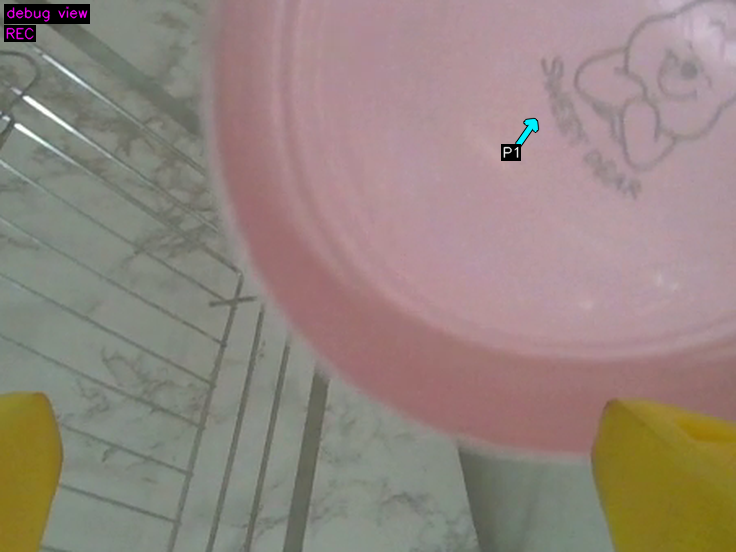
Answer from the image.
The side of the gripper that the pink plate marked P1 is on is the right.
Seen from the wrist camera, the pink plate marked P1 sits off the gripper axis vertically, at 24 mm up.
